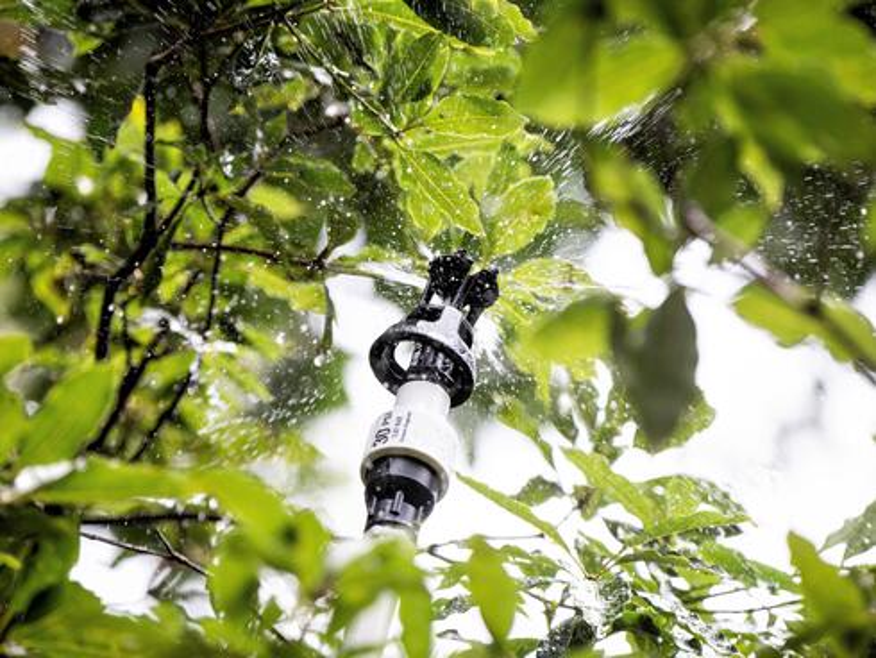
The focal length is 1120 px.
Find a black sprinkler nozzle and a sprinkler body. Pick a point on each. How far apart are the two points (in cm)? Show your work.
Black sprinkler nozzle: at (438, 329), depth ≈ 41.2 cm
Sprinkler body: at (422, 392), depth ≈ 39.3 cm
Difference across the image ≈ 2.3 cm
Depth difference = 41.2 − 39.3 = 1.9 cm
Straight-line distance = √(difference across the image² + depth difference²) = √(2.3² + 1.9²) = 3.0 cm
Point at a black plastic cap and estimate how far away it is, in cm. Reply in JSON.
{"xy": [399, 492], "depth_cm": 36.9}
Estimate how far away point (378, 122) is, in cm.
48.5
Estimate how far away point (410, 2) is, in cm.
47.9
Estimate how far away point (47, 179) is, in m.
0.55
